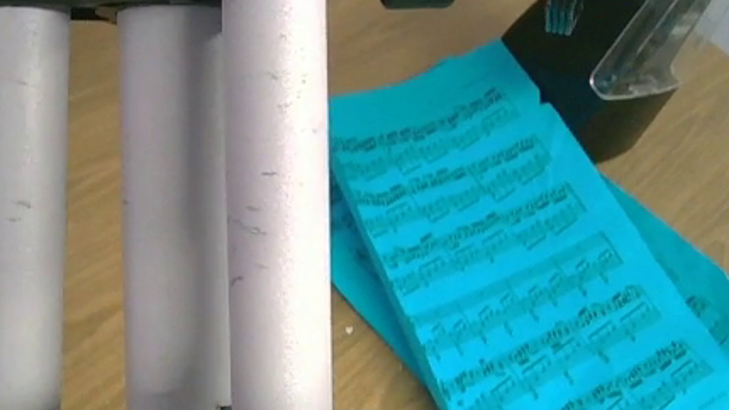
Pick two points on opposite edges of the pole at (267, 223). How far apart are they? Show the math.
Physical size ~ 1.2 cm
Edges: (230, 224), (328, 223)
Size in the image = sqrt((328 - 230)**2 + (224 - 223)**2) = 98 px
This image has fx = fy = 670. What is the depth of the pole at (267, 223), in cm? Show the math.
Distance from the camera = focal length * physical size / size in the image = 670 * 1.2 / 98 = 8.2 cm
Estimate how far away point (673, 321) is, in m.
0.40
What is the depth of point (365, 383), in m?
0.35
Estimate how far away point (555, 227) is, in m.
0.43
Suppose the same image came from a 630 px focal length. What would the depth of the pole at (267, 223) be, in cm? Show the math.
Distance from the camera = focal length * physical size / size in the image = 630 * 1.2 / 98 = 7.7 cm
